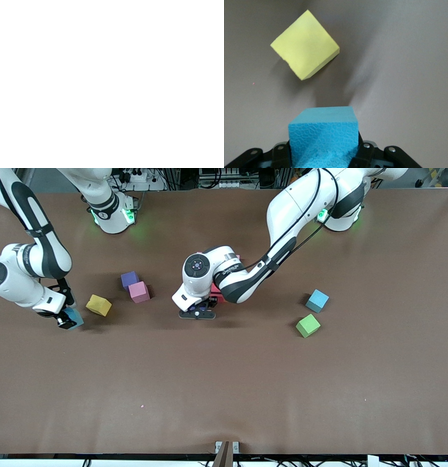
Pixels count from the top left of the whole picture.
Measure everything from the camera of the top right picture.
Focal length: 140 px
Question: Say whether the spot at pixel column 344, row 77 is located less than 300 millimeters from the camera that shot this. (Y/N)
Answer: Y

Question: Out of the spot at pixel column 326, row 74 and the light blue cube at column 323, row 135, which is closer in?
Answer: the light blue cube at column 323, row 135

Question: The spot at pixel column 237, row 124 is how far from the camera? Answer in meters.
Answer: 0.23 meters

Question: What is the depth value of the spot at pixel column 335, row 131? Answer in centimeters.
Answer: 11 centimeters

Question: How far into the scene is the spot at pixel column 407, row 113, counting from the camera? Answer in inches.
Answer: 9 inches

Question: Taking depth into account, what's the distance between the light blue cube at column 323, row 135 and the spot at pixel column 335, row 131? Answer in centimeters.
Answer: 1 centimeter

